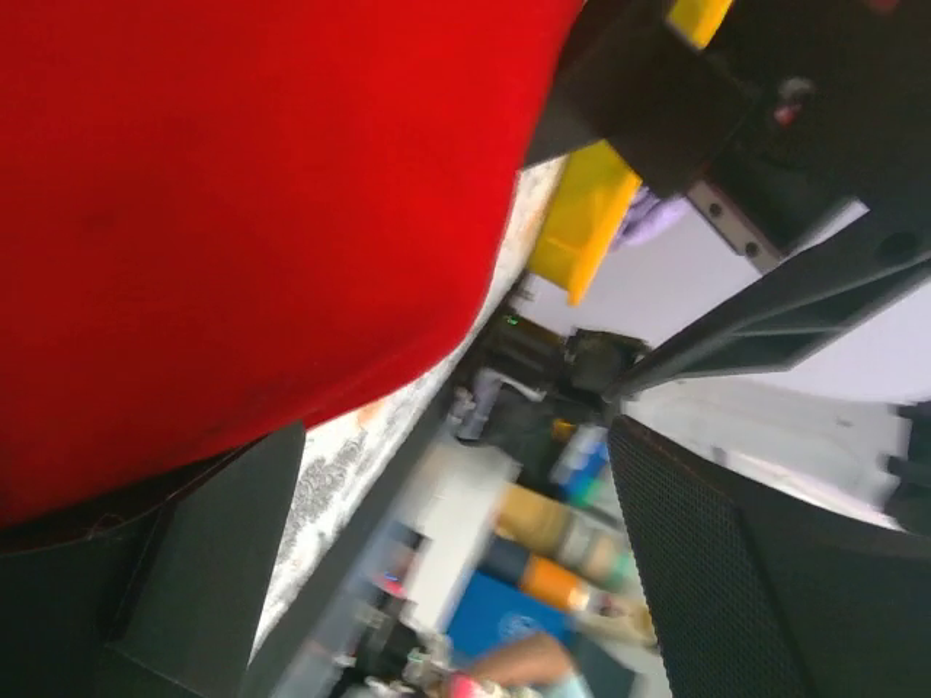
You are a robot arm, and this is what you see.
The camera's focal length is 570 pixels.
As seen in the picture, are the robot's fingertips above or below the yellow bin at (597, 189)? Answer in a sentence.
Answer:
The robot's fingertips appear below the yellow bin at (597, 189) in the picture.
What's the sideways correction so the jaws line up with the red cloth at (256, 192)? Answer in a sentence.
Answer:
The horizontal offset in the image from the tool tip to the red cloth at (256, 192) is 3.1 centimetres left.
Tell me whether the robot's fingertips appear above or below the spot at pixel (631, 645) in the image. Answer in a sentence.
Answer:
In the image, the robot's fingertips are above the spot at pixel (631, 645).
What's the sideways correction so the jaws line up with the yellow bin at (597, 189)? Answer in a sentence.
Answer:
The horizontal offset in the image from the tool tip to the yellow bin at (597, 189) is 12.1 centimetres right.
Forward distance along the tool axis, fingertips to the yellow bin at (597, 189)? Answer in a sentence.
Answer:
The fingertips would come level with the yellow bin at (597, 189) after a forward move of 33.5 centimetres.
